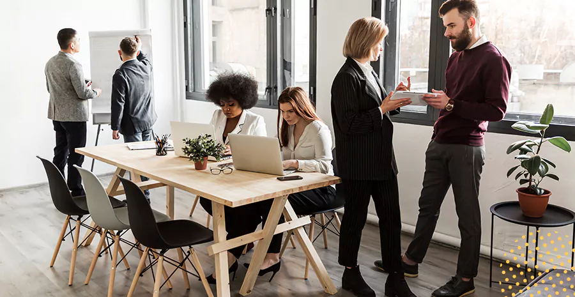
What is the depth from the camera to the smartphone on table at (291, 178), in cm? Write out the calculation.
Opposite edges: (276, 178), (302, 177)
True span across the view ~ 14.3 cm
Apparent span = sqrt((302 - 276)**2 + (178 - 177)**2) = 26 px
Focal length ~ 520 px
Distance = focal length * true span / apparent span = 520 * 14.3 / 26 = 286.0 cm
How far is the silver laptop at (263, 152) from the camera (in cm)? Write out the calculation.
Opposite edges: (233, 167), (292, 172)
True span across the view ~ 33.6 cm
Apparent span = sqrt((292 - 233)**2 + (172 - 167)**2) = 59 px
Distance = focal length * true span / apparent span = 520 * 33.6 / 59 = 296.1 cm
